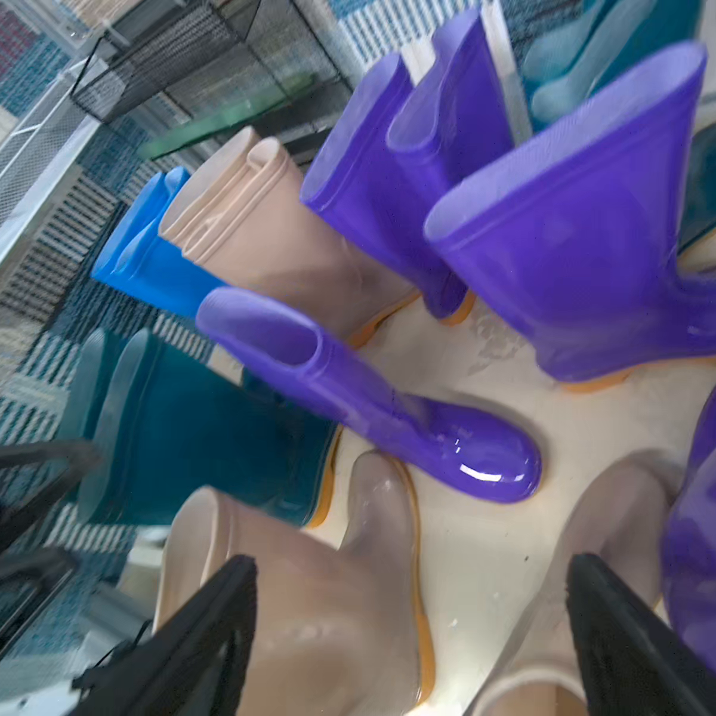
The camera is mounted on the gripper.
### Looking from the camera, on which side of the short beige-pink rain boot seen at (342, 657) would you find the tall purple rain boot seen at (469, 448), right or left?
right

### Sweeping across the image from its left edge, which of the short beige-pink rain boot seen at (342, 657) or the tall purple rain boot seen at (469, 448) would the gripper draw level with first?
the short beige-pink rain boot

